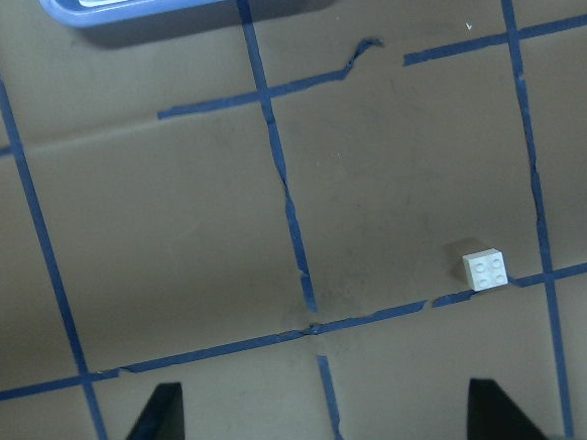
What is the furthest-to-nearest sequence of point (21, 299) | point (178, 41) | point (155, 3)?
point (21, 299) → point (178, 41) → point (155, 3)

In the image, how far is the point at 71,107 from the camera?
0.439 metres

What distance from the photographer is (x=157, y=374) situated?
475 millimetres

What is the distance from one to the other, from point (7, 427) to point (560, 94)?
0.647m

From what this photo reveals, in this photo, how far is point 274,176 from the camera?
45.1cm

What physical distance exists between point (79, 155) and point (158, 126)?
0.082 meters

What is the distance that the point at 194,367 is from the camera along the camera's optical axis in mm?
475

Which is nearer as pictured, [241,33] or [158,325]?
[241,33]

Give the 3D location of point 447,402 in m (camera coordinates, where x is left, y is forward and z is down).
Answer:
(-0.160, 0.485, 0.189)

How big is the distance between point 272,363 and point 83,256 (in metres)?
0.217

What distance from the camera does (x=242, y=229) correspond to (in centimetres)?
45.7

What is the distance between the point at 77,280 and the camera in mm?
461

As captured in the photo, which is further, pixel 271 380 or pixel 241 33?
pixel 271 380

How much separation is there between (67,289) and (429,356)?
37.1cm

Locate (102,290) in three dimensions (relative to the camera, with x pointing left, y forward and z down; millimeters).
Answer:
(190, 462, 70)

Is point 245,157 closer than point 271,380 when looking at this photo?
Yes

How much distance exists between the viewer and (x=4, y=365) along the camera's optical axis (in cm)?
47.1

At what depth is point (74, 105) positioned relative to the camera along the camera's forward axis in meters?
0.439

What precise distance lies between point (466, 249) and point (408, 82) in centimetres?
17.3

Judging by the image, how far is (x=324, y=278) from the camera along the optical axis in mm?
465

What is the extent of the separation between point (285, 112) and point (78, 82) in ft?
0.646

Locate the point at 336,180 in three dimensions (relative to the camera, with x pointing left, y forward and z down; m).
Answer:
(-0.042, 0.453, -0.039)

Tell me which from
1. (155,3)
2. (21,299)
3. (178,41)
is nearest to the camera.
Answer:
(155,3)
